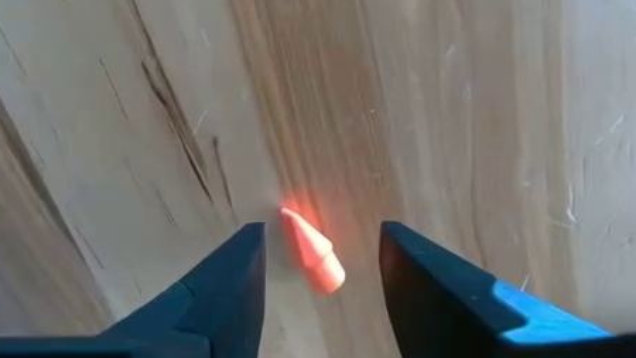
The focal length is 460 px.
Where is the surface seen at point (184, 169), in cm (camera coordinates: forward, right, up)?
(11.5, -3.4, 0.3)

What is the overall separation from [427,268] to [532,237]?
8.3 centimetres

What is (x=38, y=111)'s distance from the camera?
0.10 meters

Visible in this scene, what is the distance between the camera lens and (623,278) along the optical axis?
165mm

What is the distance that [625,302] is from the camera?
170 mm

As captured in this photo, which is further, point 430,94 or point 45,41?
point 430,94

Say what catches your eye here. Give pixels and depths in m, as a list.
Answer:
- short red-orange crayon (311, 251): 0.131 m

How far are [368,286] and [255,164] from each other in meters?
0.05

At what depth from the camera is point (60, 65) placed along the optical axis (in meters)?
0.10

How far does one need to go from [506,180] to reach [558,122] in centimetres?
2.2

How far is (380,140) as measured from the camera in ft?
0.41

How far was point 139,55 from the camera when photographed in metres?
0.10

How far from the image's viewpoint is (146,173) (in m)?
0.11

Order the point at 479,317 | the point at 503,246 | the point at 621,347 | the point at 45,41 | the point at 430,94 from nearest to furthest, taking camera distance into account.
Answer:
the point at 621,347 < the point at 479,317 < the point at 45,41 < the point at 430,94 < the point at 503,246

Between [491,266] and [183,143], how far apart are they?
10.3cm

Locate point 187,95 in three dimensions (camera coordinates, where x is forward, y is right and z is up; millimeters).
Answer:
(108, -32, 20)

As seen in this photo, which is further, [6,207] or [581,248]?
[581,248]

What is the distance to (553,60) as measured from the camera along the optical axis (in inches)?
4.97
